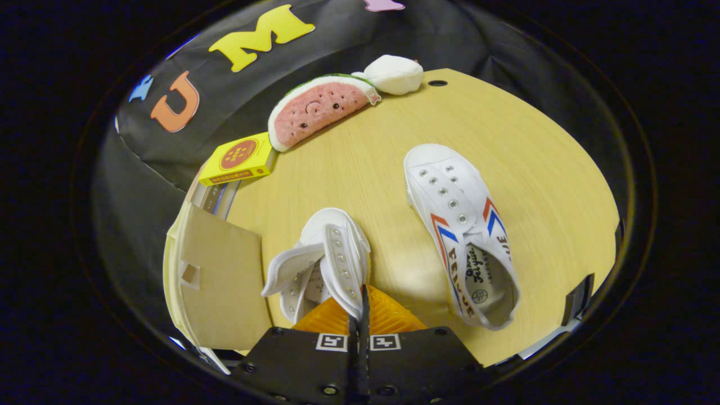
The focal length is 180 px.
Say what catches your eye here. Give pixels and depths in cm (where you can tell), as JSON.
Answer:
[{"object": "yellow carton", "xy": [239, 159], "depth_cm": 40.4}, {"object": "watermelon-slice plush", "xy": [318, 109], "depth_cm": 34.9}, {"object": "wooden table", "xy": [535, 169]}, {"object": "storage box", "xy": [220, 282]}, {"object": "white canvas shoe", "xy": [332, 248]}, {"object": "white plush", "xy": [394, 75], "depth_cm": 30.2}]

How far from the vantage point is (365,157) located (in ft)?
0.989

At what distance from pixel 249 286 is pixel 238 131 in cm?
72.1

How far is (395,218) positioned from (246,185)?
18.61 inches

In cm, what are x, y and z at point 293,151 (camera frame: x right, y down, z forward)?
(-18.9, -16.5, 43.6)

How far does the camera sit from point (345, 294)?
10.8 cm

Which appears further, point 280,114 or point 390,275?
point 280,114

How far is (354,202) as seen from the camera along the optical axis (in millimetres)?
260

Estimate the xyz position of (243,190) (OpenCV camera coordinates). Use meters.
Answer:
(-0.361, -0.049, 0.451)

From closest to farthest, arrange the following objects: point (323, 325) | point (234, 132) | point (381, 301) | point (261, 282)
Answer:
point (323, 325) → point (381, 301) → point (261, 282) → point (234, 132)

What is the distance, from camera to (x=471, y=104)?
26.8 centimetres

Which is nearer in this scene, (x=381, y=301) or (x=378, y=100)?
(x=381, y=301)

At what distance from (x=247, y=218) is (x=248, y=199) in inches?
2.85

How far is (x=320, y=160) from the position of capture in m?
0.356

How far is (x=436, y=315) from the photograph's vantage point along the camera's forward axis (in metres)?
0.139

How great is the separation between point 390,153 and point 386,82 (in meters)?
0.239

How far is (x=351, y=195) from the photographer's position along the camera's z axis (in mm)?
269

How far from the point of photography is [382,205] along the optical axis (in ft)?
0.778
